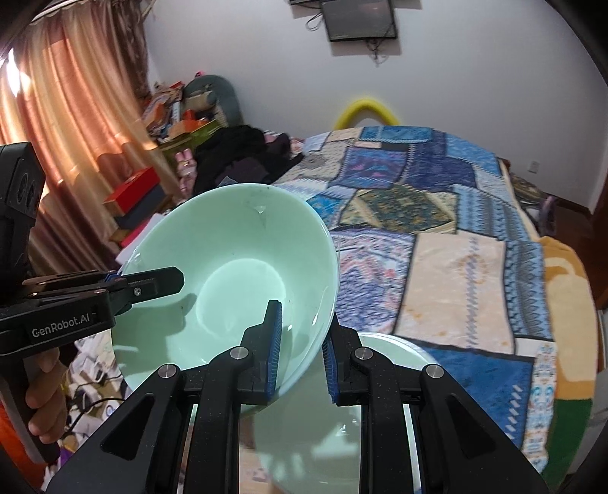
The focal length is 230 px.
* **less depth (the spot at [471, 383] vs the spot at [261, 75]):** The spot at [471, 383]
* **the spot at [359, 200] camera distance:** 48 centimeters
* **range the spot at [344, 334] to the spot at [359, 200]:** 43 centimeters
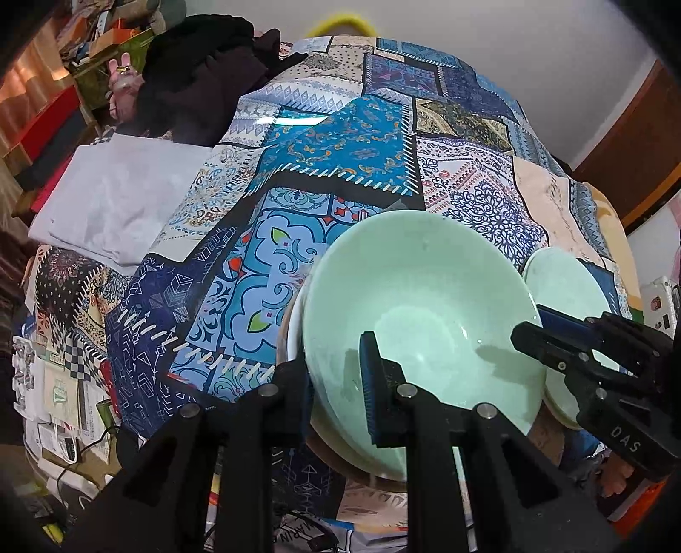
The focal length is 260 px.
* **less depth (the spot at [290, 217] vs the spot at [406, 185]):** The spot at [290, 217]
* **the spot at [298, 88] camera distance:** 40 centimeters
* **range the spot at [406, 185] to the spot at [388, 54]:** 55 centimeters
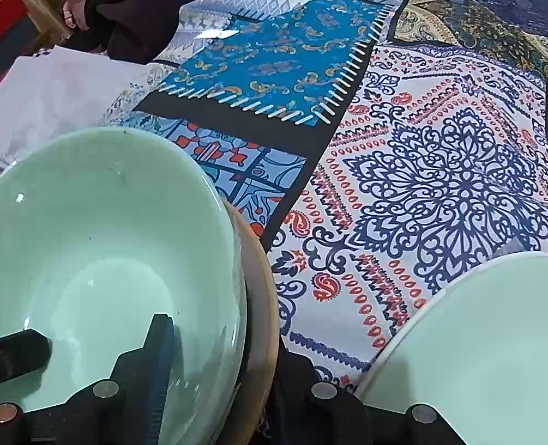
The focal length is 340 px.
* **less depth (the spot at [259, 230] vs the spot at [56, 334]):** The spot at [56, 334]
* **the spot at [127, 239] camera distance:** 14 centimeters
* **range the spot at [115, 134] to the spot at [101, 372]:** 10 centimeters
